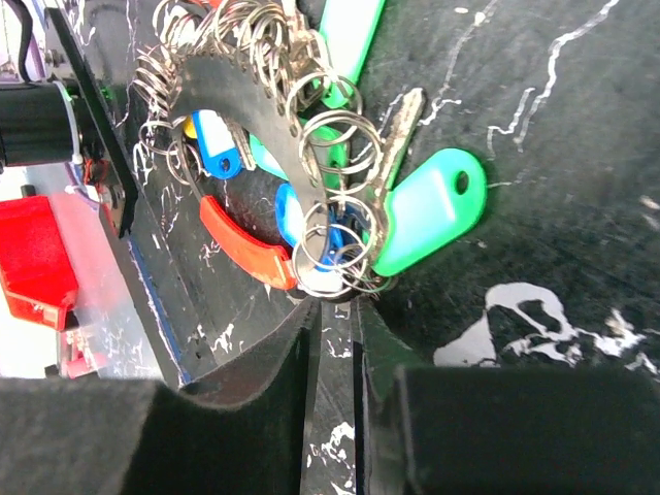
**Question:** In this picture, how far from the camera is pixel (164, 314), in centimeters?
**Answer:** I'd estimate 34.7 centimeters.

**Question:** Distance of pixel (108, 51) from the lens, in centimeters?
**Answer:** 30.4 centimeters.

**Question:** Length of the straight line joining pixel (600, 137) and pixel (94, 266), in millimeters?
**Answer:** Close to 533 millimeters.

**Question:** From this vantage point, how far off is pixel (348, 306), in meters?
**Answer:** Estimated at 0.160 meters.

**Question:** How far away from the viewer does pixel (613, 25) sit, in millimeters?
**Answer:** Pixel (613, 25) sits about 79 millimeters away.

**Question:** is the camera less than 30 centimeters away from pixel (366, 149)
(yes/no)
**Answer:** yes

